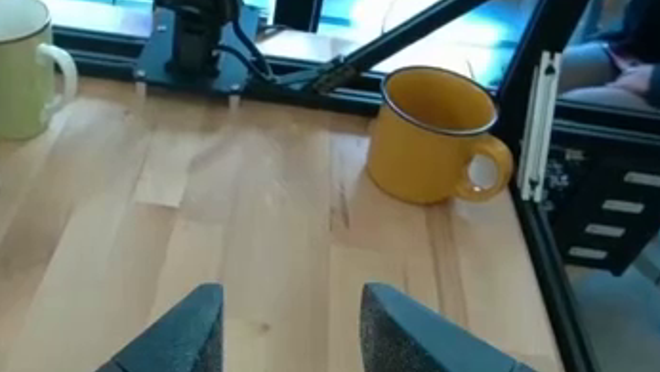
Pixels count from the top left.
What distance is the point at (645, 6) from the camera at?
1.427 m.
Compute the depth of the point at (508, 138) in camera coordinates.
0.744 m.
How much further from the camera does the point at (275, 46) appear to be than the point at (317, 151)?
0.111 m.
